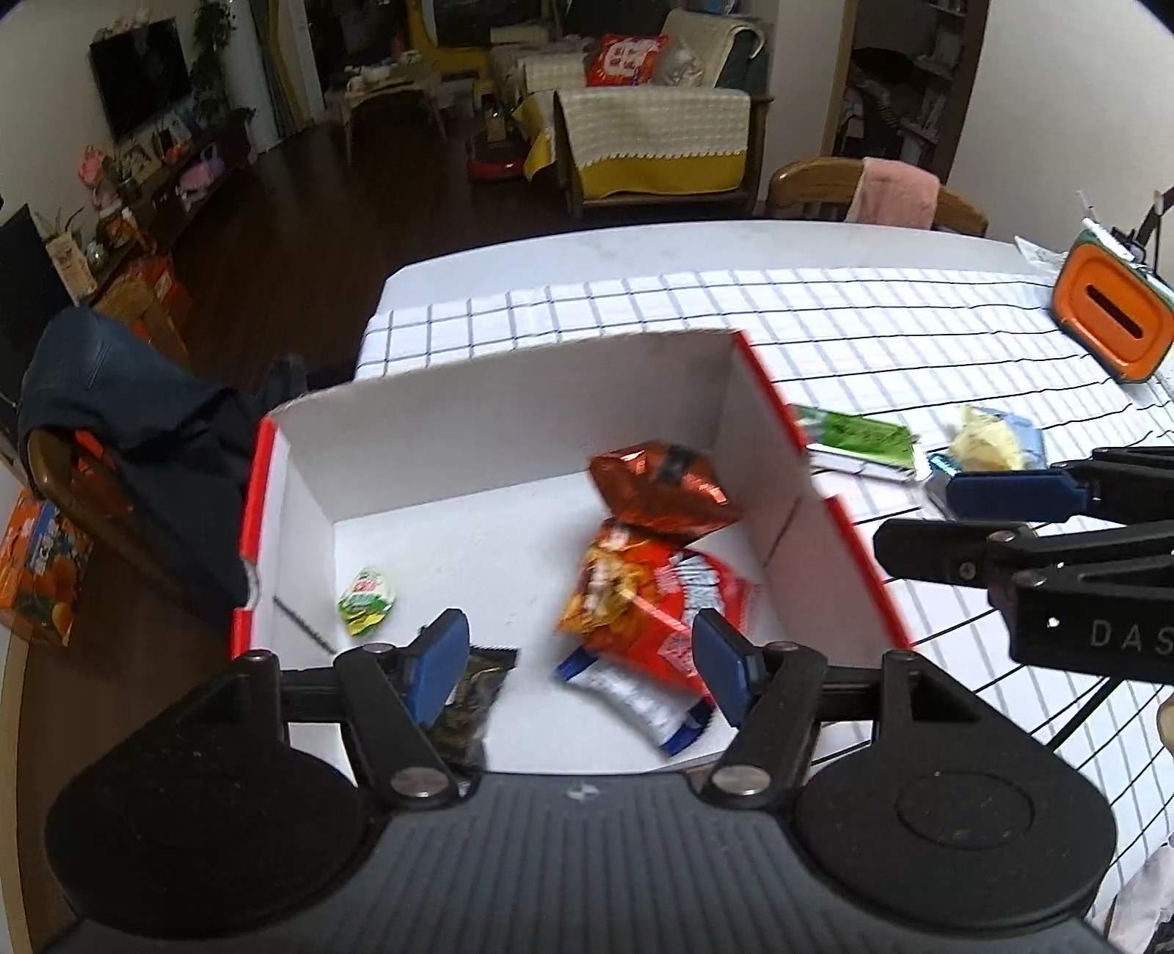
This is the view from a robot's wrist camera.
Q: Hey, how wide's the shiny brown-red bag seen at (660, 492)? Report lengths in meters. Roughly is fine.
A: That'd be about 0.06 m.
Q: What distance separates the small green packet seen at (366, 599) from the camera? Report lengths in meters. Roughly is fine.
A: Looks like 0.30 m.
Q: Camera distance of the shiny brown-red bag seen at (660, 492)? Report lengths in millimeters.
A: About 284 mm.
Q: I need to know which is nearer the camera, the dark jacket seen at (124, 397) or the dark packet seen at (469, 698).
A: Pretty sure it's the dark packet.
